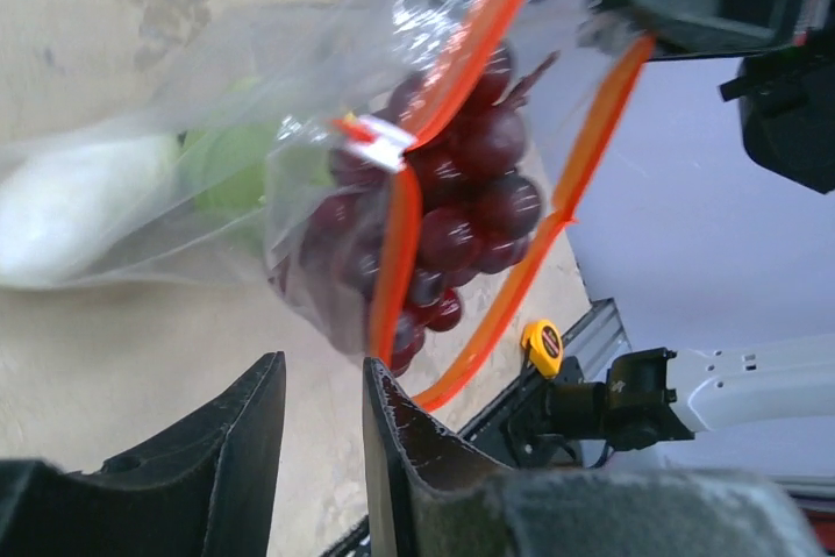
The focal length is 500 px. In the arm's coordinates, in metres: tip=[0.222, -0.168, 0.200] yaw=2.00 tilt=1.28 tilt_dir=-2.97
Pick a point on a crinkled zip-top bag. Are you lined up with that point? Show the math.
Crinkled zip-top bag: pixel (232, 69)
Going straight down, the gripper lands at: (115, 407)
Offset right in the picture ~ 0.045 m
Offset up in the picture ~ 0.262 m
Picture right, in the arm's axes = (cos(yaw), sin(yaw)) = (cos(2.00), sin(2.00)) = (-0.416, 0.909)
Picture up, in the arm's axes = (-sin(yaw), cos(yaw)) = (-0.909, -0.416)
Move = offset right * picture right + offset up * picture up = 0.045 * (-0.416, 0.909) + 0.262 * (-0.909, -0.416) = (-0.257, -0.068) m
Goal = tip + move = (0.222, -0.168) + (-0.257, -0.068) = (-0.035, -0.236) m
Length of the move = sqrt((-0.257)**2 + (-0.068)**2) = 0.266 m
Lined up (within 0.02 m)? 0.266 >= 0.02, so no
